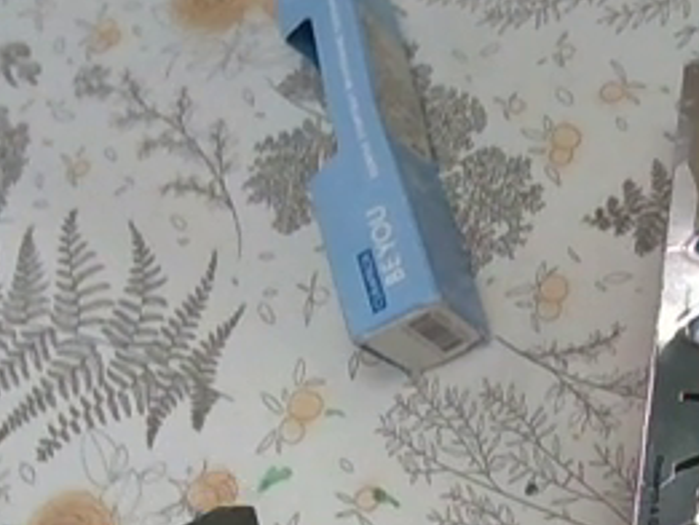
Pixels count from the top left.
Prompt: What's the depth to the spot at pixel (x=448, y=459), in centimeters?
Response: approx. 33.9 centimeters

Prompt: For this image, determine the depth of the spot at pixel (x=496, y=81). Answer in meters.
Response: approx. 0.402 meters

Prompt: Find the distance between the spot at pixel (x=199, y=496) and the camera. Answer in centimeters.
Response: approx. 36.9 centimeters

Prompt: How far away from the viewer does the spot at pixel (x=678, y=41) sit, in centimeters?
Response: approx. 37.9 centimeters

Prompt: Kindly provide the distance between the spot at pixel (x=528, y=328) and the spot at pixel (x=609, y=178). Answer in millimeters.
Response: approx. 61 millimeters

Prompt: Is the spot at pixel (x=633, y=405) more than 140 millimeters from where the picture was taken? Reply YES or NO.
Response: YES

